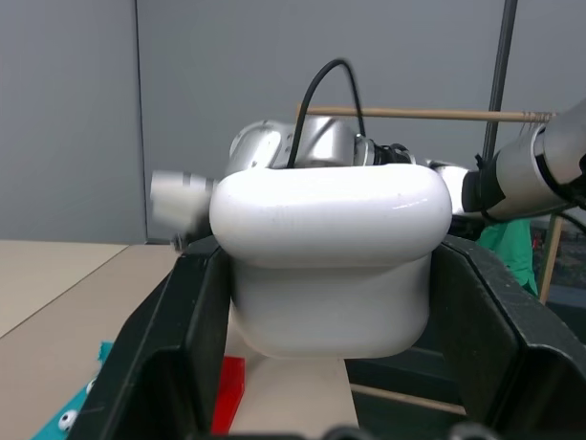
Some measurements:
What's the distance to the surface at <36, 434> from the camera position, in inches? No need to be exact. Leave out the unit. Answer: 11
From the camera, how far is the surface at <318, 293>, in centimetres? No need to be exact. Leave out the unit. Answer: 9
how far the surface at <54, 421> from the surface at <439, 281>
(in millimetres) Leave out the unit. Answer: 334
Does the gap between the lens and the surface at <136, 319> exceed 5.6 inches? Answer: No
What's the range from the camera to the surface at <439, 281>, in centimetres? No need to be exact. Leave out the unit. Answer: 9
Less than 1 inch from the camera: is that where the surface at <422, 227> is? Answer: No
